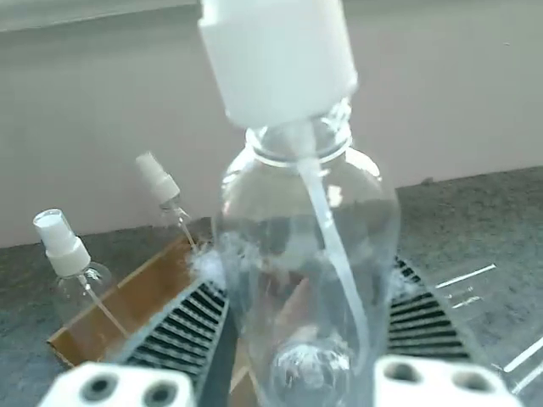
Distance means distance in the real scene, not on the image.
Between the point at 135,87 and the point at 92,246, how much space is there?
8.03 inches

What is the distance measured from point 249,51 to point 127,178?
0.427 metres

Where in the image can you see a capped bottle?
[297,213]

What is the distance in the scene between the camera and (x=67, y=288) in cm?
26.2

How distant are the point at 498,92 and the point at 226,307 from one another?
0.463m

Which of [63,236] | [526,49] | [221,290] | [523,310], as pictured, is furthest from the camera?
[526,49]

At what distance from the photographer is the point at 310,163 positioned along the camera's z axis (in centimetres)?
8.3

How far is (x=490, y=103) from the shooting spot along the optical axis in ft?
1.478

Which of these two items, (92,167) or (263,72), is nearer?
(263,72)

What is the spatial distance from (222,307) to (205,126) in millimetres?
354

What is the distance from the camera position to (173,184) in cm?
32.1

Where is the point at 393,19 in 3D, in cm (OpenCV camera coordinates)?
(12.6, -18.9, 39.6)

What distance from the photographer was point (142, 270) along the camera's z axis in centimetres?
35.5

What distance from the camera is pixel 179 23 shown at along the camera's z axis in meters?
0.381

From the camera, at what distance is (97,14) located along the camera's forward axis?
0.358m

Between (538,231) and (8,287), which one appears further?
(8,287)

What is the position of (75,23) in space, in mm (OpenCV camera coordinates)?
(-190, -174, 371)

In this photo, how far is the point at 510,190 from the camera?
1.490 ft

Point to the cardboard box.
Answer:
(128, 298)
